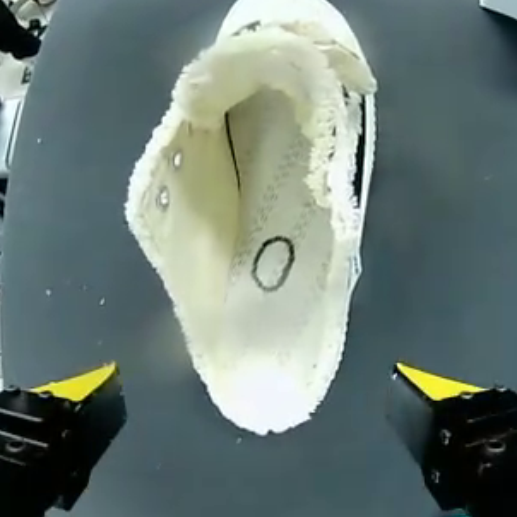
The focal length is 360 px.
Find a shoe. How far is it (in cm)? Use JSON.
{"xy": [257, 226], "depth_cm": 21.2}
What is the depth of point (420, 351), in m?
0.21
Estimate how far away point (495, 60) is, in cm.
20.3
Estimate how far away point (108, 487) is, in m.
0.23
